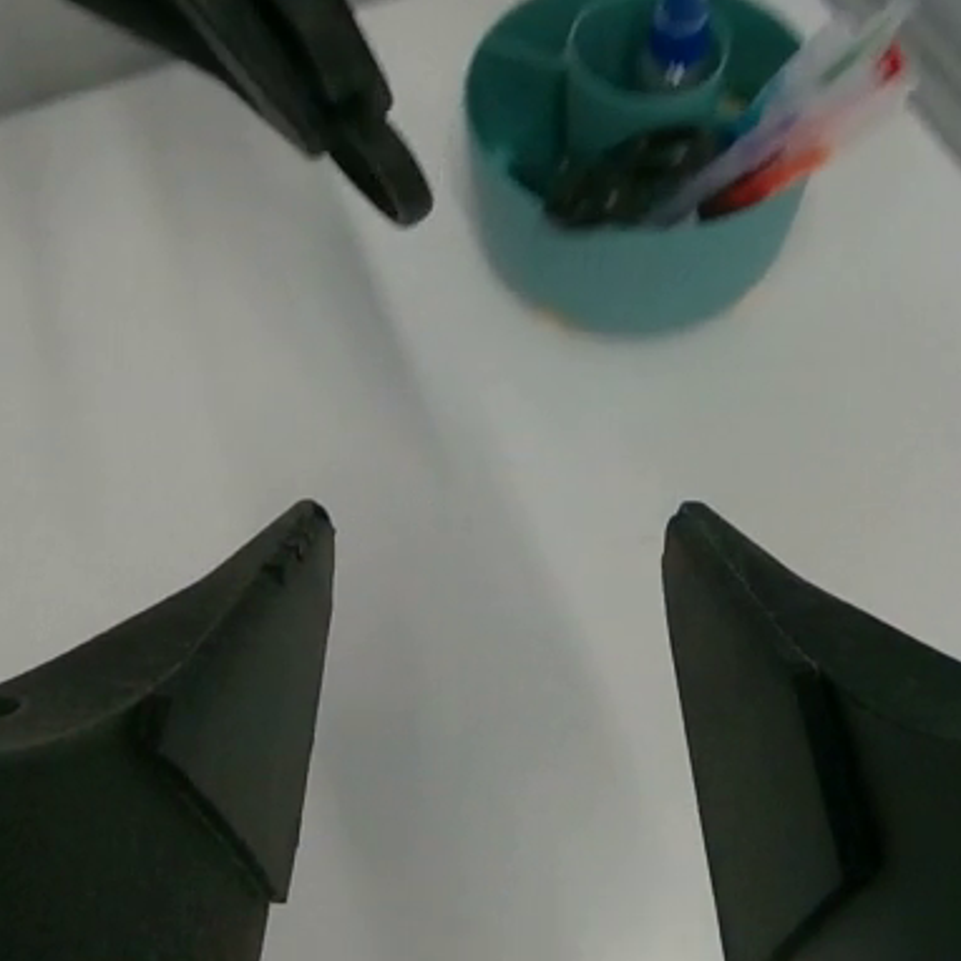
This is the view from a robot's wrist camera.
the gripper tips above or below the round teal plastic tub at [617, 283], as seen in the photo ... Below.
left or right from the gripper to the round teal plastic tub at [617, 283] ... Right.
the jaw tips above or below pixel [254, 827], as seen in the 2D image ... Above.
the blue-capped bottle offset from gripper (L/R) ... 6.7 cm to the right.
